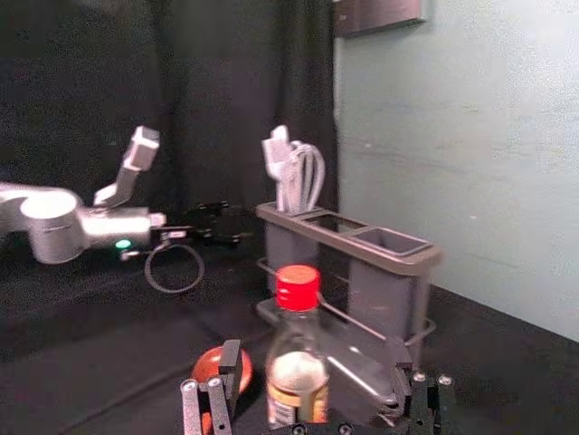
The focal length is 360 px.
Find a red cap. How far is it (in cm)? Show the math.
Position in the image: (298, 281)
Edge pixels: (298, 265), (298, 311)
Size in pixels = 311 - 265 = 46 px
Real size ≈ 3.4 cm
Distance = focal length · real size / size in pixels = 360 · 3.4 / 46 = 26.6 cm
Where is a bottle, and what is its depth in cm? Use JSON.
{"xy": [296, 364], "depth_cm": 25.2}
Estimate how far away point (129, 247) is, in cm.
51.4
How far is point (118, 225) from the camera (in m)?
0.493
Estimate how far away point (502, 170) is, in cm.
75.8
